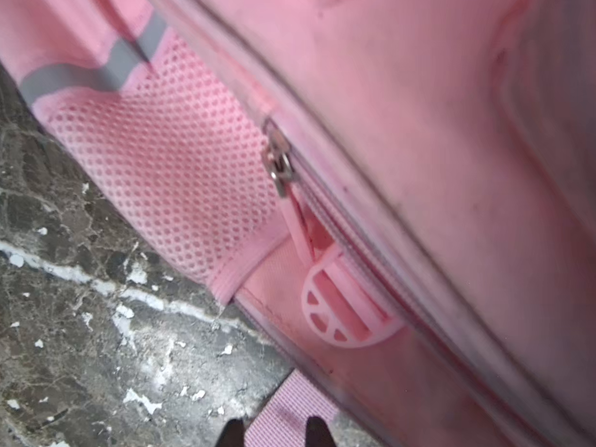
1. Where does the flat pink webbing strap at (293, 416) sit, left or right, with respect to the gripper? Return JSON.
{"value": "right"}
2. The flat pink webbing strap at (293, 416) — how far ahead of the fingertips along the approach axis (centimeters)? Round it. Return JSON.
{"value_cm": 4}
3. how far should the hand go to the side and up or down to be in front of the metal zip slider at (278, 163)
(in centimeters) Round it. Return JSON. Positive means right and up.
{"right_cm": 0, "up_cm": 7}
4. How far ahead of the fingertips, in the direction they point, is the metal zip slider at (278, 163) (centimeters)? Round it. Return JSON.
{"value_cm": 3}
